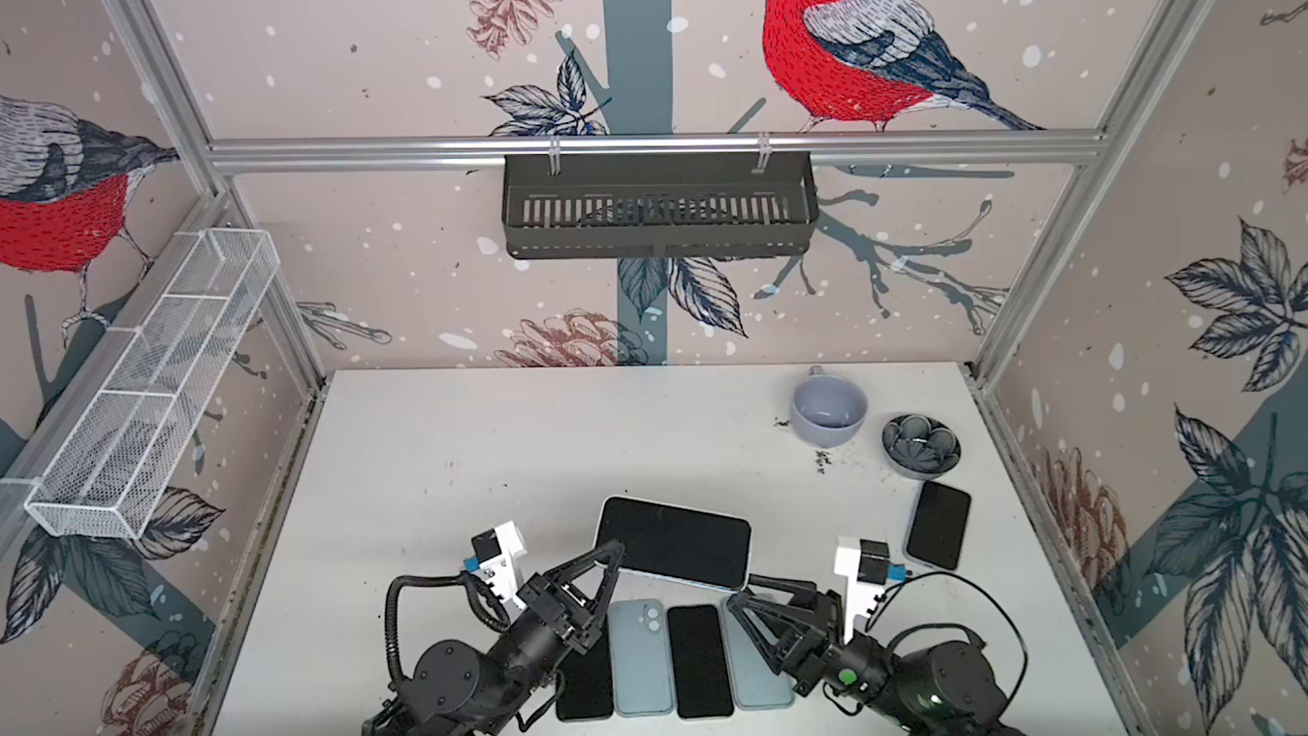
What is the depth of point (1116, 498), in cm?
95.3
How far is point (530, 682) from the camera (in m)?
0.633
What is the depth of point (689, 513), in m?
0.699
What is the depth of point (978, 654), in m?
0.595
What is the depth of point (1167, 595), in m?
0.863
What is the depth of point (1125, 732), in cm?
85.4
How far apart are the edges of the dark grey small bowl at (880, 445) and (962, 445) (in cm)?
11.7
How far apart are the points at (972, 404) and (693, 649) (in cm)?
68.4
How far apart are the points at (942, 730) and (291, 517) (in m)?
0.913
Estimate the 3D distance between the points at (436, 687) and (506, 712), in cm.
9.1
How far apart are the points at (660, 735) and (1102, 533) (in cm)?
67.7
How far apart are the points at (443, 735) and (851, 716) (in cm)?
39.7
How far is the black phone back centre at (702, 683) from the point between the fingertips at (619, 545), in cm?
30.2
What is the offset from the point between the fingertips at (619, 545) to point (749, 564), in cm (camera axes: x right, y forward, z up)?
12.3, -2.0, -1.5
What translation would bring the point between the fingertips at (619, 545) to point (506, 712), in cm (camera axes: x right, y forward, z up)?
-10.1, -6.2, -13.9
